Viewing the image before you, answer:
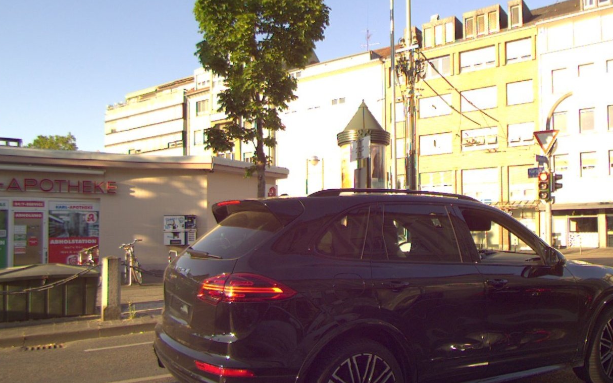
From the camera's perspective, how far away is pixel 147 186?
1837 cm

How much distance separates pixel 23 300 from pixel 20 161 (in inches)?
386

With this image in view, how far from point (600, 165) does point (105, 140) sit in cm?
6170

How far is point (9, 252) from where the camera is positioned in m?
16.6

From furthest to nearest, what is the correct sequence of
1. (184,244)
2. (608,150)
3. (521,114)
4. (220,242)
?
(521,114), (608,150), (184,244), (220,242)

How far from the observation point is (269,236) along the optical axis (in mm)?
3081

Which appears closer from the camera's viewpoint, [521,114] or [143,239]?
[143,239]

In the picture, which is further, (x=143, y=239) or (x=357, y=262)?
(x=143, y=239)

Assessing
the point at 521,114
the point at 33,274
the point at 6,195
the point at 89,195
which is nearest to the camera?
the point at 33,274

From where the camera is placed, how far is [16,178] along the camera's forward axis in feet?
55.4

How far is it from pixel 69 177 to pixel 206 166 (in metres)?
4.56

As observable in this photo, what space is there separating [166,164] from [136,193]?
4.78ft

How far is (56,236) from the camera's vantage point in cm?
1731

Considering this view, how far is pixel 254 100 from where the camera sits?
11.1 metres

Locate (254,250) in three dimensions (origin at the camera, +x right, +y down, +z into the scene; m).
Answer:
(-0.30, 0.34, 2.97)

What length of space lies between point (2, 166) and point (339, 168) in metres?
10.9

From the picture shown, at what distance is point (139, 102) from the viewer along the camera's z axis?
2636 inches

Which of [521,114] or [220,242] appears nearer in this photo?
[220,242]

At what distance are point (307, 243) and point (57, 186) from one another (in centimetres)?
1643

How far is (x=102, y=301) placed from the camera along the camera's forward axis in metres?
8.48

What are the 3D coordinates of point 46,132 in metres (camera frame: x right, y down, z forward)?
(-41.39, -8.85, 82.50)

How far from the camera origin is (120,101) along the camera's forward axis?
7093 cm

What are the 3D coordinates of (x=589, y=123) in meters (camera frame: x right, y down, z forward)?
(23.42, -5.40, 40.12)
